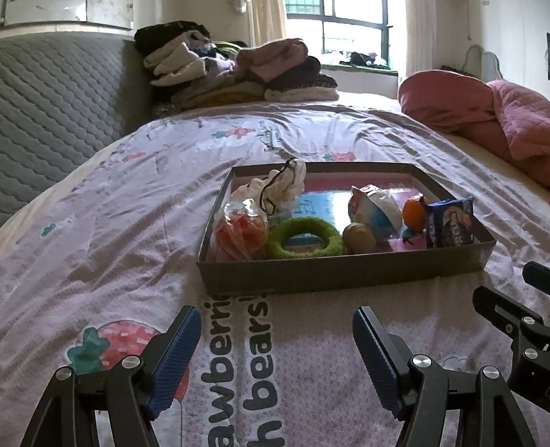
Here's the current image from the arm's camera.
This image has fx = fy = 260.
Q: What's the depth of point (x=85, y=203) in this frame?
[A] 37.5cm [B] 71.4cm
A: A
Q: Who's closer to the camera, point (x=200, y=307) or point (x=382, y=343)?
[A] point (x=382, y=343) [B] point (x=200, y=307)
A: A
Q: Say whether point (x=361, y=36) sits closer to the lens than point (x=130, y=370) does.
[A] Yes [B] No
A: B
